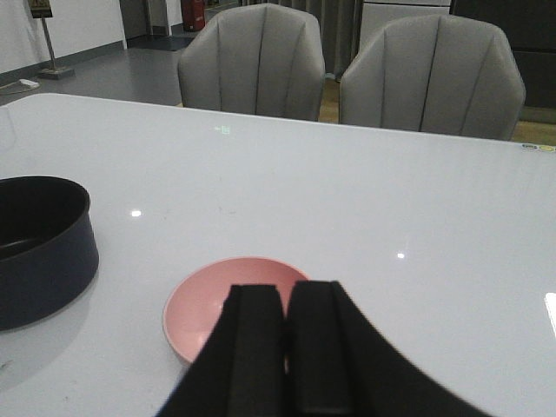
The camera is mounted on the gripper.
**For the log: distance between the bowl at pixel column 209, row 305 and the spot at column 418, row 67?
[a] 63.6 cm
[b] 105.4 cm**
b

**From where this photo was taken, how far away is the bowl at pixel column 209, row 305?
[a] 26.3 cm
[b] 17.0 cm
[c] 11.0 cm
[d] 40.8 cm**
d

**From the camera, how far is the spot at column 314, row 313?
[a] 20.2 cm
[b] 10.0 cm
[c] 4.9 cm
[d] 40.8 cm**
b

